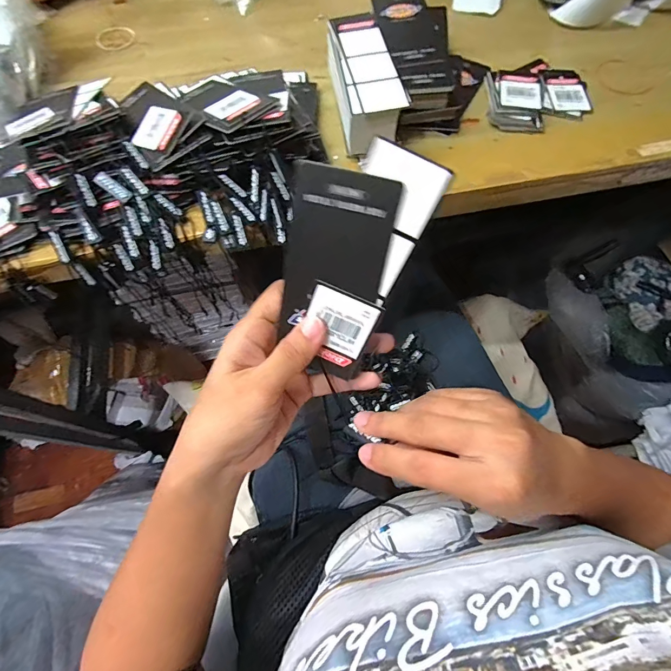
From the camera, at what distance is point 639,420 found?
75.3 cm

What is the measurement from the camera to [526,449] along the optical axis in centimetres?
17.7

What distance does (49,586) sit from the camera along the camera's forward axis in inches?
12.93

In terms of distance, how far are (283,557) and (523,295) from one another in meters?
0.872

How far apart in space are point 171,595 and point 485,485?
0.633 ft

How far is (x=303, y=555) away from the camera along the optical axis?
0.323 metres

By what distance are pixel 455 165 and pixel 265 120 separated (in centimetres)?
16.7

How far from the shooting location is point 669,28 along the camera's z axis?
15.76 inches

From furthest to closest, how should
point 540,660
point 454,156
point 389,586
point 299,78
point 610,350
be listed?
point 610,350, point 299,78, point 454,156, point 389,586, point 540,660

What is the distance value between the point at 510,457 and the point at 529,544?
89mm

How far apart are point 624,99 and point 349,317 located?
1.236 feet

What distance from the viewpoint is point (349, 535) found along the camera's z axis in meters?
0.308

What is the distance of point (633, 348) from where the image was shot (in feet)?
2.506

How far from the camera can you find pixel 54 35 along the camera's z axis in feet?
1.339

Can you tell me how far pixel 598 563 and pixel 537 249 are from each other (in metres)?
0.818

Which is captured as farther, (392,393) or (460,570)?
(392,393)

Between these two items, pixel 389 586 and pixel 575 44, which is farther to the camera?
pixel 575 44

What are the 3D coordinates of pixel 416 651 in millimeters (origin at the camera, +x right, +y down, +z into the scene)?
(37, 146, 176)

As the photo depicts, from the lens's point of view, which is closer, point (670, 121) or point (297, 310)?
point (297, 310)

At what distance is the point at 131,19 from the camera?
42.0 cm

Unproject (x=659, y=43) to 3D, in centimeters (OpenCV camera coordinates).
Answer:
(33.1, -29.9, 39.0)

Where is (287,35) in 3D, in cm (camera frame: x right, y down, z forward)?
(-5.2, -32.1, 40.8)

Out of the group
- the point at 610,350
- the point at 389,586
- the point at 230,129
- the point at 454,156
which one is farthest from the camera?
the point at 610,350
